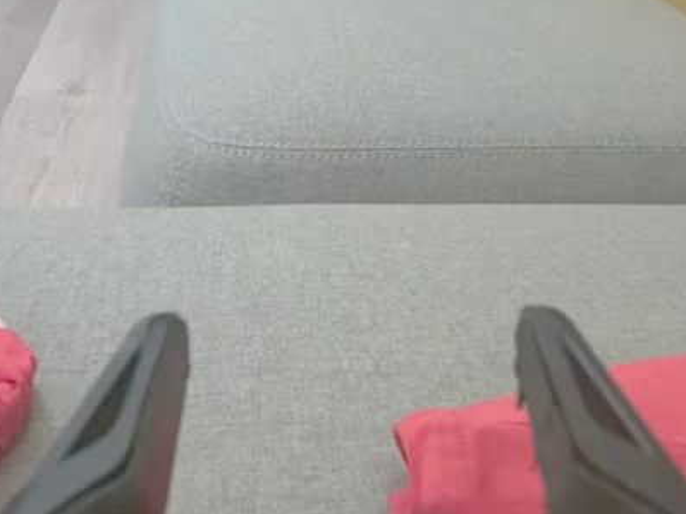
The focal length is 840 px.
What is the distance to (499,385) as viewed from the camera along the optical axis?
286 mm

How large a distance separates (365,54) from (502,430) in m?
0.466

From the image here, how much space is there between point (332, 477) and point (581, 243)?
0.631 ft

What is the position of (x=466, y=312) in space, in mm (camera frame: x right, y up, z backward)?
(48, -21, -326)

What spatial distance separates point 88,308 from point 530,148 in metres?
0.362

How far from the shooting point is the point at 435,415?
222 millimetres

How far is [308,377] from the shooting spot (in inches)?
11.31

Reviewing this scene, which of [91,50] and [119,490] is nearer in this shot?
[119,490]

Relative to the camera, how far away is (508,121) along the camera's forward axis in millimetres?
595

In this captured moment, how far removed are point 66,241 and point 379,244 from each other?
139 mm

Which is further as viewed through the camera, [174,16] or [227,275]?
[174,16]

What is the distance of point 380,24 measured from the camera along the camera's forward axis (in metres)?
0.690

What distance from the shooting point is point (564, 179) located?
58.8cm

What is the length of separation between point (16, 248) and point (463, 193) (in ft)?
1.023

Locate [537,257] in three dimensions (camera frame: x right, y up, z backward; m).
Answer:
(0.087, 0.000, -0.374)

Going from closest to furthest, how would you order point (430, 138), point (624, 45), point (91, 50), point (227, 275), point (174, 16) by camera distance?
point (227, 275)
point (430, 138)
point (624, 45)
point (174, 16)
point (91, 50)

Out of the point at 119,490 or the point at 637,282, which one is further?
the point at 637,282

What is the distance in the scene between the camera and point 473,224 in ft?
1.333

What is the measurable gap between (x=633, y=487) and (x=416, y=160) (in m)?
0.506

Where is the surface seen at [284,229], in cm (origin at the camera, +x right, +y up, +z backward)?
(-2.7, 1.3, -39.2)

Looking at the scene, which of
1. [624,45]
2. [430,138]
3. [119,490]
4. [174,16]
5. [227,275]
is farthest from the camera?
[174,16]

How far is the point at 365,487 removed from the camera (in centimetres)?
24.5

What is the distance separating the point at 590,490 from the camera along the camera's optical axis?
77 millimetres
